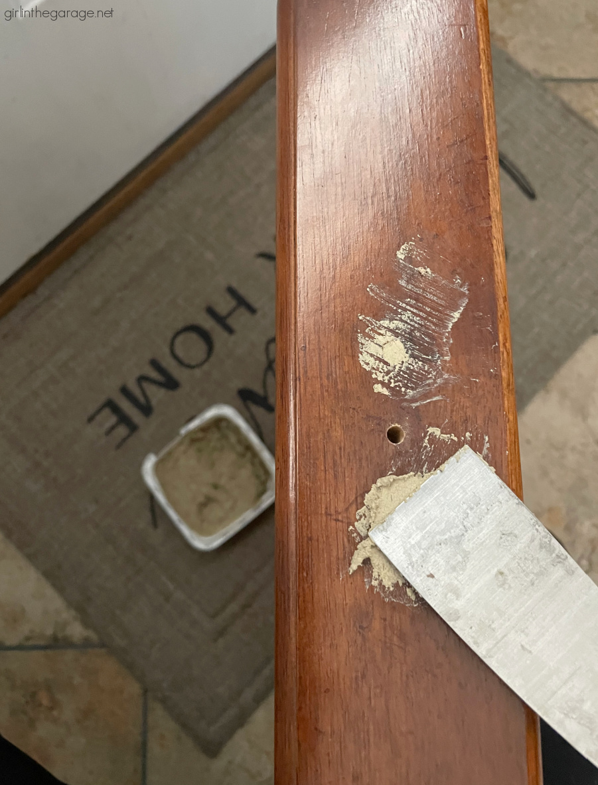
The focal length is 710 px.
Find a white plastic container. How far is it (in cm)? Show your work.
Pixel: (245, 515)
Edges: (194, 546), (231, 407)
Span in the image = sqrt((231 - 194)**2 + (546 - 407)**2) = 144 px
Actual span ~ 9.4 cm
Distance = focal length * actual span / span in the image = 710 * 9.4 / 144 = 46.3 cm
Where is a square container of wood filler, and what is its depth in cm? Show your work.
Pixel: (212, 477)
Edges: (190, 543), (233, 410)
Span in the image = sqrt((233 - 190)**2 + (543 - 410)**2) = 140 px
Actual span ~ 9.4 cm
Distance = focal length * actual span / span in the image = 710 * 9.4 / 140 = 47.7 cm
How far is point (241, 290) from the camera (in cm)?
50.9
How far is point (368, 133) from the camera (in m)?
0.294
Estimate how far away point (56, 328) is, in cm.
50.7
